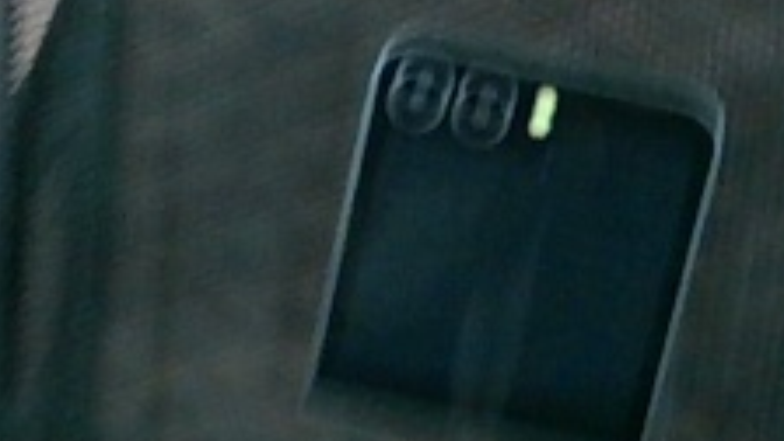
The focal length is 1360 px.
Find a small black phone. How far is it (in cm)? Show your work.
Pixel: (516, 257)
Endpoints: (472, 419), (554, 86)
Size in the image = √((554 - 472)² + (419 - 86)²) = 343 px
Physical size ≈ 7.3 cm
Depth = focal length · physical size / size in the image = 1360 · 7.3 / 343 = 28.9 cm
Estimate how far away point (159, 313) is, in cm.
37.4
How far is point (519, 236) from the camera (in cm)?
27.9
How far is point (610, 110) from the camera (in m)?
0.272
